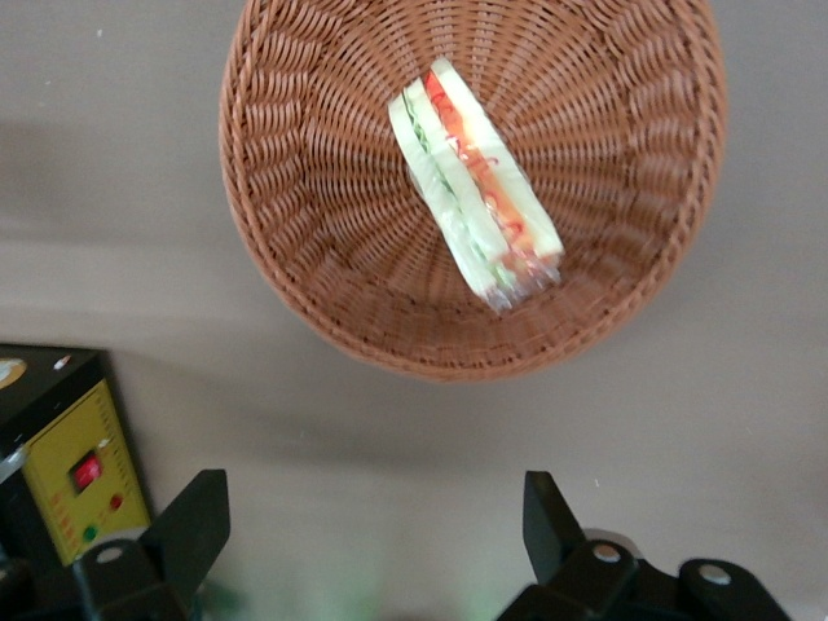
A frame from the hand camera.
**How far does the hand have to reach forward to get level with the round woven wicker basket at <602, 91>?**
6.8 in

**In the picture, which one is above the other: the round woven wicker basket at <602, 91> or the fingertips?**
The round woven wicker basket at <602, 91>

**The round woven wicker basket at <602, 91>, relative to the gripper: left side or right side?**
Right

